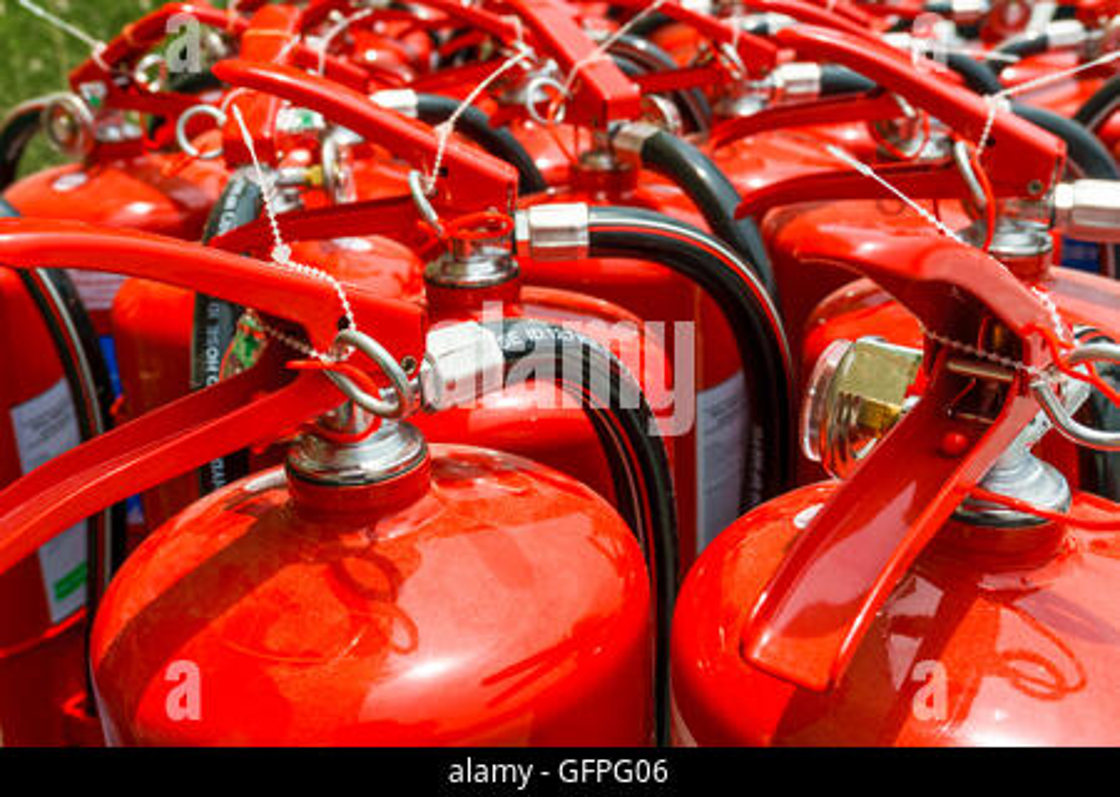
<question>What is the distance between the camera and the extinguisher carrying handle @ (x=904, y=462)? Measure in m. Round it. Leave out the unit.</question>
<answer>0.40</answer>
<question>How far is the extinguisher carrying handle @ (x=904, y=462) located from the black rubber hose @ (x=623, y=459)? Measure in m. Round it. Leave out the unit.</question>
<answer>0.14</answer>
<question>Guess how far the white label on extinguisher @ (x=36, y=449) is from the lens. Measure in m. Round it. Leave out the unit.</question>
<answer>0.69</answer>
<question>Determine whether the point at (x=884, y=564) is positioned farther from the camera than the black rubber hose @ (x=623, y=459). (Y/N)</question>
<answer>N</answer>
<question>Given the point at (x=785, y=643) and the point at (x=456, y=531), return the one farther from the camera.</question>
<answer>point at (x=456, y=531)</answer>
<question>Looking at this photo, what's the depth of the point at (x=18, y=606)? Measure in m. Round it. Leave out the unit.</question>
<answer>0.70</answer>
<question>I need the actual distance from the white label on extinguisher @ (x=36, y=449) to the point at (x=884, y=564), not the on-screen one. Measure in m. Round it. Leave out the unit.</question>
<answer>0.43</answer>
